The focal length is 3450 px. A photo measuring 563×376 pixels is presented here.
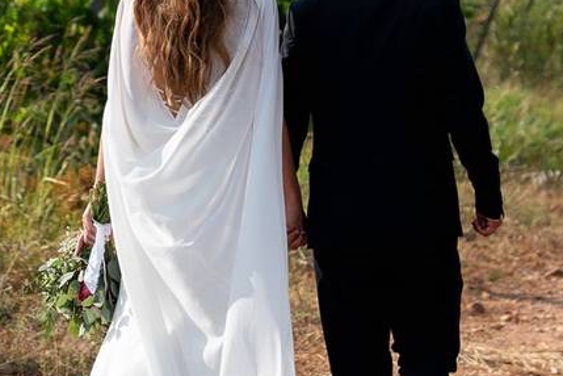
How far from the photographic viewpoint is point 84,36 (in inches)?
732

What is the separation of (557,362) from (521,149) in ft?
28.2

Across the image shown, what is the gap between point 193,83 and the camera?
8.84 meters

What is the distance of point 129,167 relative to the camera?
9.09 m

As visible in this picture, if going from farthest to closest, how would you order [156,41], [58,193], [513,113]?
1. [513,113]
2. [58,193]
3. [156,41]

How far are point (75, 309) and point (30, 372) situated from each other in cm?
337

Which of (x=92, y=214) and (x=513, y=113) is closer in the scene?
(x=92, y=214)

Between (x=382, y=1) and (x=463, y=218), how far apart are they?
10683mm

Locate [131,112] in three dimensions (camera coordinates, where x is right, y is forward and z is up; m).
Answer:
(-0.39, 9.04, 0.20)

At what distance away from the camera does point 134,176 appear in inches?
356

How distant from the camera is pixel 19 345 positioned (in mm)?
13365

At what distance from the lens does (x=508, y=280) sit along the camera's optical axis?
18362 millimetres

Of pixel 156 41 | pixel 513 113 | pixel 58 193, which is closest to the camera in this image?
pixel 156 41

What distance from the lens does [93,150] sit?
18.9 meters

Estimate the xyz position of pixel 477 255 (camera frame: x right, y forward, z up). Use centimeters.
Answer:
(107, 1894, -37)

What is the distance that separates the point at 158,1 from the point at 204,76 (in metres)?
0.22

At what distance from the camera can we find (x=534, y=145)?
2392cm

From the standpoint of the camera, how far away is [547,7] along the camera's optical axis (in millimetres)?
30015

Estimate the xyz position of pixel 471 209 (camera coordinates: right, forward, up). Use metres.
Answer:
(1.11, 20.10, -0.13)

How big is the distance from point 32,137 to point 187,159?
30.3ft

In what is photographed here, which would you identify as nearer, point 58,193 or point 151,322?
point 151,322

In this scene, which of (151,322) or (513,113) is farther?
(513,113)

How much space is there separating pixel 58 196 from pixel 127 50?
801 centimetres
